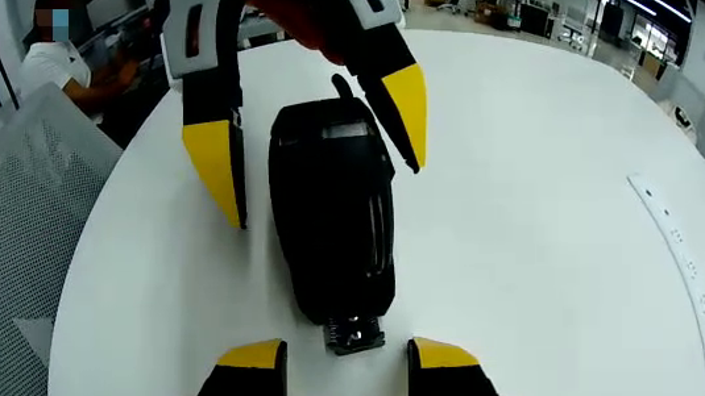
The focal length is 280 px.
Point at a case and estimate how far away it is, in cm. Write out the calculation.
Position in the image: (331, 221)
Edges: (273, 215), (393, 213)
Size in pixels = sqrt((393 - 273)^2 + (215 - 213)^2) = 120 px
Actual size ≈ 4.4 cm
Depth = focal length * actual size / size in pixels = 280 * 4.4 / 120 = 10.3 cm
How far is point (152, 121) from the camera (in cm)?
30.4
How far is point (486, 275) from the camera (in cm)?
14.5
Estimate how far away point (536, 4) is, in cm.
283.1
